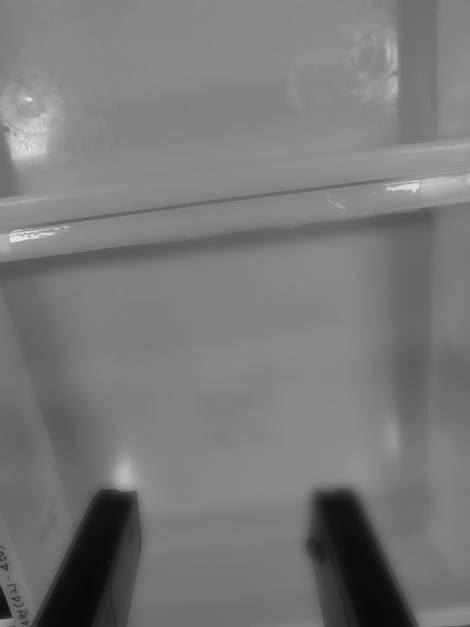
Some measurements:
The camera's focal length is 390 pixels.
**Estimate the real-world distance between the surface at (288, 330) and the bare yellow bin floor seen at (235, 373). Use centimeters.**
5.1

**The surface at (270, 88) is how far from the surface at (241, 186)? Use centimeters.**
9.0

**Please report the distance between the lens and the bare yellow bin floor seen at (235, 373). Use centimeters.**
28.8

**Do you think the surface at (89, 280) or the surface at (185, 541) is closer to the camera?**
surface at (89, 280)

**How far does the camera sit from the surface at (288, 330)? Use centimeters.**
28.0

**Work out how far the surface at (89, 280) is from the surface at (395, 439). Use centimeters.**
26.4

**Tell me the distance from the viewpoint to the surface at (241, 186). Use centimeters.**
19.3

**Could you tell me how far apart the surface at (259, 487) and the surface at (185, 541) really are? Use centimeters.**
8.3

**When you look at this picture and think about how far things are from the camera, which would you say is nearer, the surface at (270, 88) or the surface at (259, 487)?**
surface at (270, 88)

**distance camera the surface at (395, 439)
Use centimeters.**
30.5

